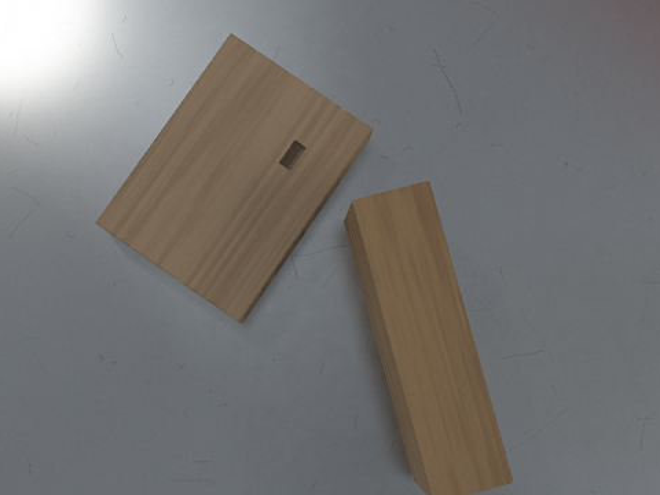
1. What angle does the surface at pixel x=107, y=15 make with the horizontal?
0°.
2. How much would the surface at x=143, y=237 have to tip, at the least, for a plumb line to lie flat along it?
90°.
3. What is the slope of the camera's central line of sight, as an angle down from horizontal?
84°.
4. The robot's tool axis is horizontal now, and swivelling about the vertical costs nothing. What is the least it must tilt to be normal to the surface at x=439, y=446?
90°.
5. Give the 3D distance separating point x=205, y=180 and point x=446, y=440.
10cm.
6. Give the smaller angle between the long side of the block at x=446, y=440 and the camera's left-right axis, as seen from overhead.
75°.
